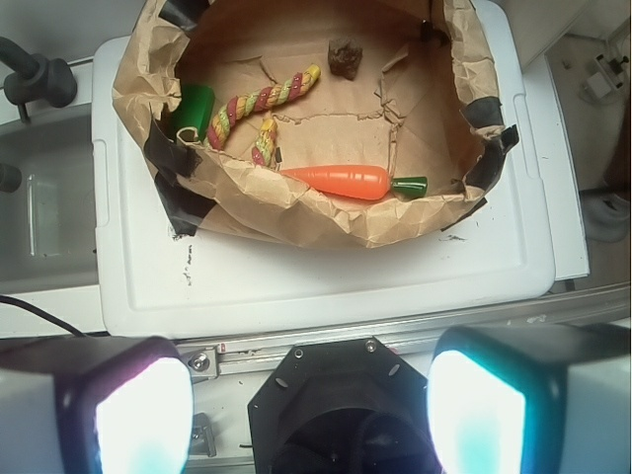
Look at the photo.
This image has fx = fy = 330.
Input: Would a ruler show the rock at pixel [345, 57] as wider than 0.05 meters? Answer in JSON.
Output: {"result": false}
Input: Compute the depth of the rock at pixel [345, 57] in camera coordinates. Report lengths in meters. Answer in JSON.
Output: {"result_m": 0.290}
